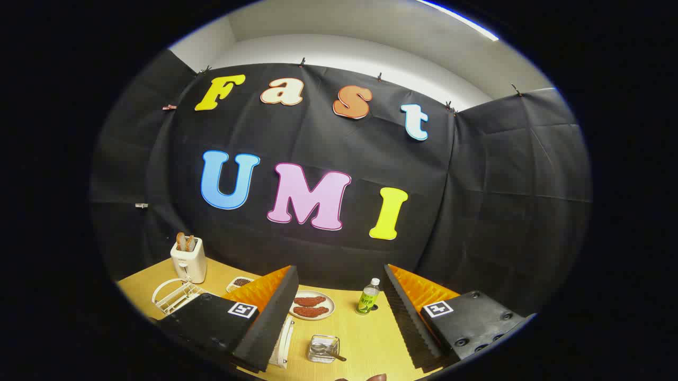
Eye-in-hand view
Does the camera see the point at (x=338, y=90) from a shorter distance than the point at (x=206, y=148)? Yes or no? no
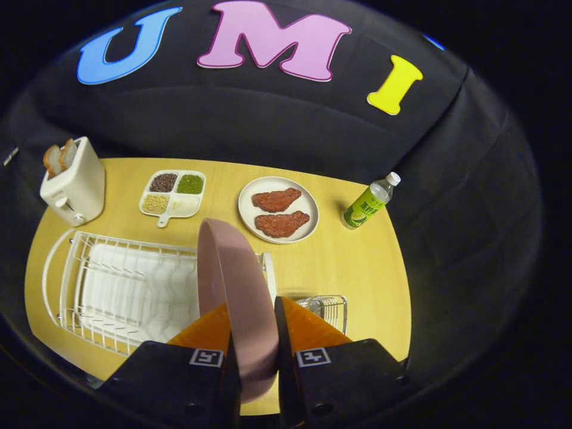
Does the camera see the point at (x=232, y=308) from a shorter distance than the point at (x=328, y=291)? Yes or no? yes
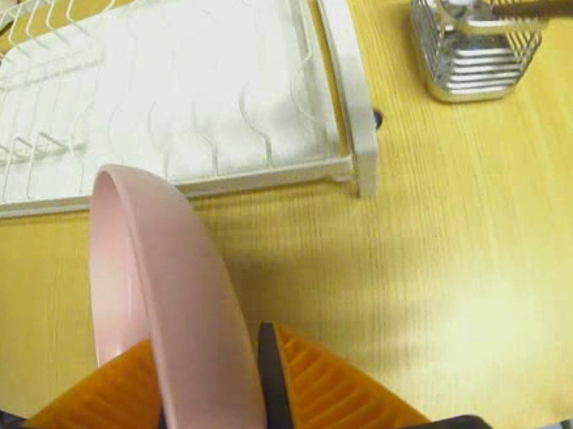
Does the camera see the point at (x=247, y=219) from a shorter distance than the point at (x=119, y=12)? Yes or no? yes
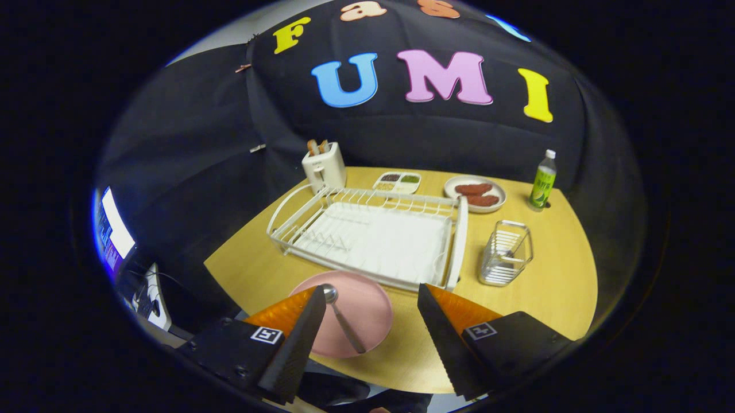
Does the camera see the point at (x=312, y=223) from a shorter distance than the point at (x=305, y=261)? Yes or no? no
